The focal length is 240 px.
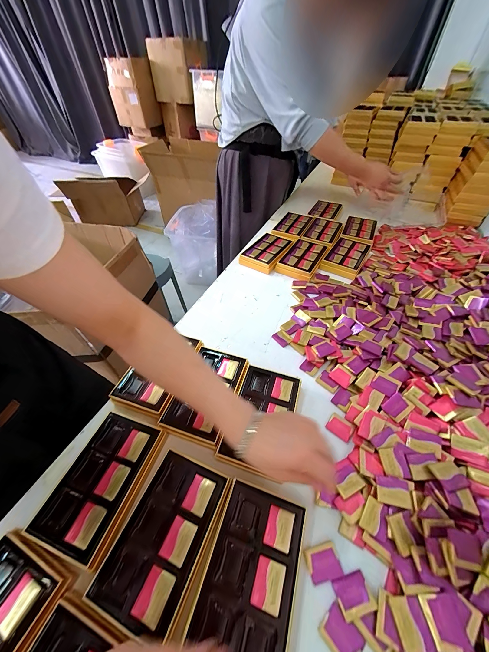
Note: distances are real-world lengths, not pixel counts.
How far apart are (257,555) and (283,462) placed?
131mm

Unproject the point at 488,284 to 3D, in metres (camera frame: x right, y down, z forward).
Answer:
(0.548, -0.094, 0.532)

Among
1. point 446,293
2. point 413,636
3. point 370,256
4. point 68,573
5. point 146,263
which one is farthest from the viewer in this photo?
point 146,263

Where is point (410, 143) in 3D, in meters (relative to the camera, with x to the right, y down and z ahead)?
(0.614, -0.675, 0.878)

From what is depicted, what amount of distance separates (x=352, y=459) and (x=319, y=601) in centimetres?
16.5

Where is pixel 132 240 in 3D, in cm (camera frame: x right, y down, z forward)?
(-44.4, -33.9, 93.6)

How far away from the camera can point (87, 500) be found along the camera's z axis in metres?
0.315

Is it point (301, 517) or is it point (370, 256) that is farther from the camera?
point (370, 256)

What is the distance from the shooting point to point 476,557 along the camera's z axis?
0.874 feet

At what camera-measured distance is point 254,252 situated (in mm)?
737

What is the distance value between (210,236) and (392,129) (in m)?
1.073

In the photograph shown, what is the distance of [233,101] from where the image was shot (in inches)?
33.33

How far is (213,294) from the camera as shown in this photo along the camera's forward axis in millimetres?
654

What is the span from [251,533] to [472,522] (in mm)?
270

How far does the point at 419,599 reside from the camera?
26.1cm

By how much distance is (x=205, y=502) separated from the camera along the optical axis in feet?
1.035

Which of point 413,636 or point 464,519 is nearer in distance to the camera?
point 413,636

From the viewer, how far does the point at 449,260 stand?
68.2 cm

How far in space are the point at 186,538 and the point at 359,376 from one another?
36.5 cm

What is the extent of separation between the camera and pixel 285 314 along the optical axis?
591 millimetres

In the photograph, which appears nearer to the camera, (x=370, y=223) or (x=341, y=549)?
(x=341, y=549)

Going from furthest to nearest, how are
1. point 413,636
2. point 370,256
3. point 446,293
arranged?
1. point 370,256
2. point 446,293
3. point 413,636

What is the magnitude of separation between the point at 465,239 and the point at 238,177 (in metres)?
0.829
